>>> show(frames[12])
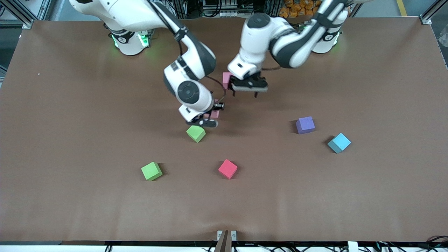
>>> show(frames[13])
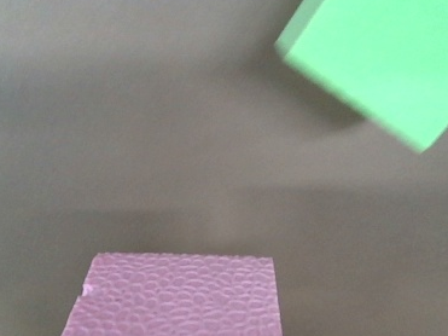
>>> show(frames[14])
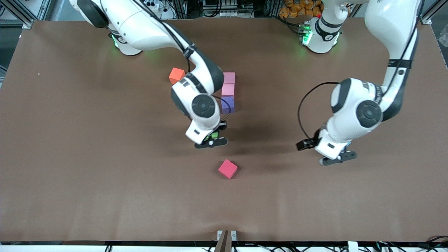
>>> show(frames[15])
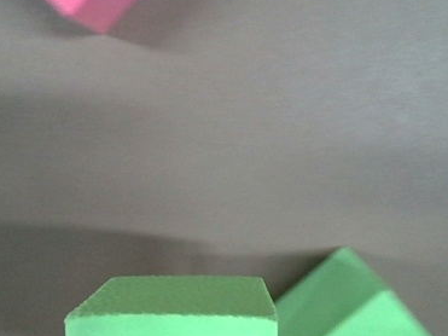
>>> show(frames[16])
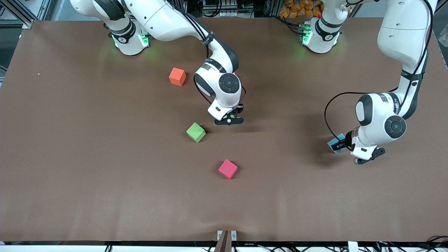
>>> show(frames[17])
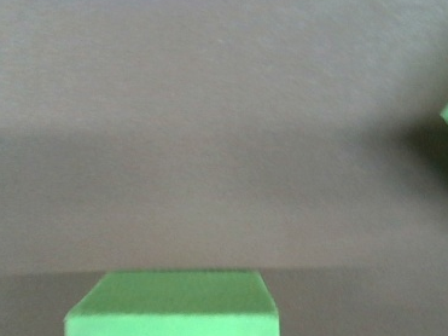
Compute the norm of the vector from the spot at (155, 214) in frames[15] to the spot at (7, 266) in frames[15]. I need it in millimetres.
87 millimetres
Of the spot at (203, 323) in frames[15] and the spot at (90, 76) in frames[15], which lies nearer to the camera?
the spot at (203, 323) in frames[15]
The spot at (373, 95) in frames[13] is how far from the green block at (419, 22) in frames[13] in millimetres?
25 millimetres
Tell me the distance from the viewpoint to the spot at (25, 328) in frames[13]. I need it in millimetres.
279 millimetres
